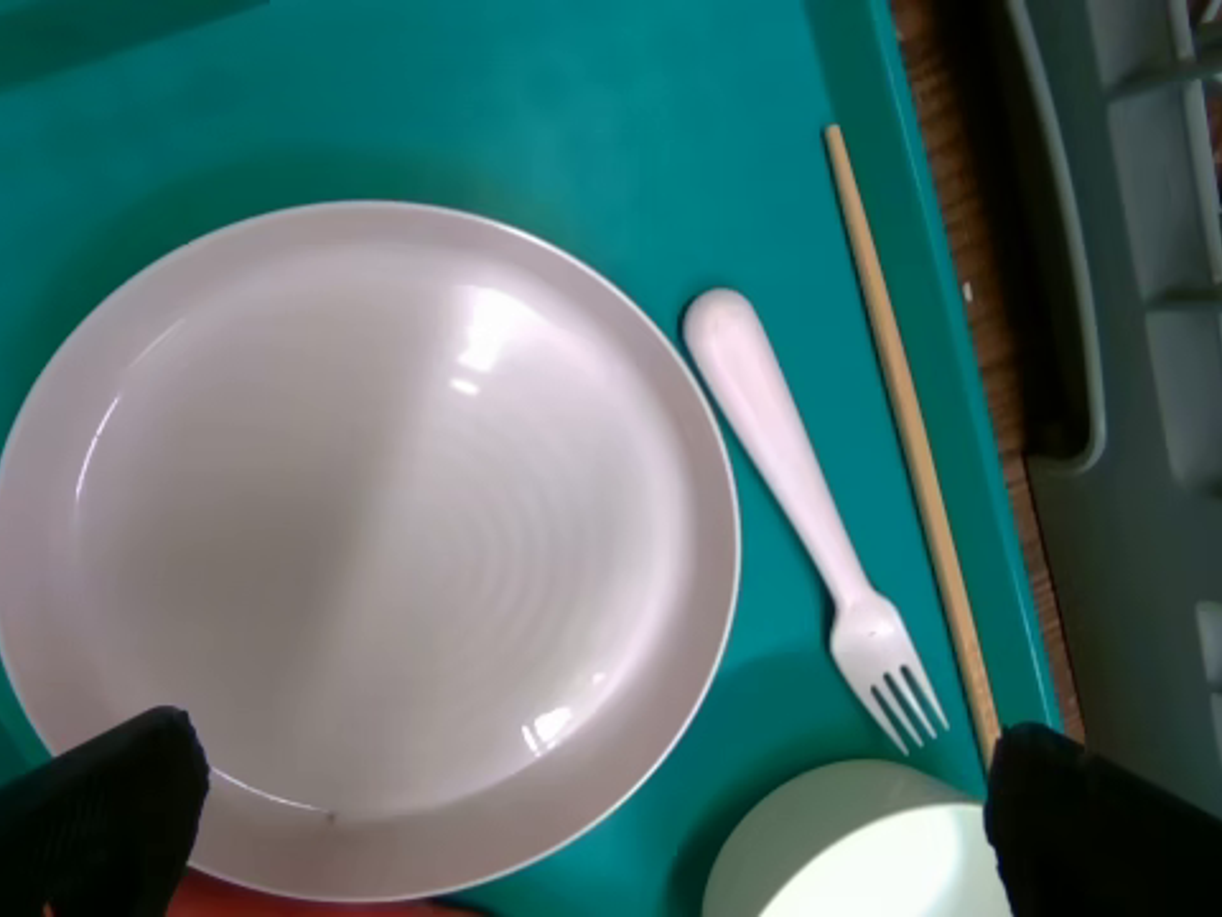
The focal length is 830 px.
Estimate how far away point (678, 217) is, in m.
0.23
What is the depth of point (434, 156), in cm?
21.3
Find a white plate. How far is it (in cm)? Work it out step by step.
Location: (367, 505)
Endpoints: (89, 318), (644, 773)
Size in the image = sqrt((644 - 89)^2 + (773 - 318)^2) = 718 px
Real size: about 18.5 cm
Depth = focal length * real size / size in the image = 830 * 18.5 / 718 = 21.4 cm
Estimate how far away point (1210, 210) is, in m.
0.19
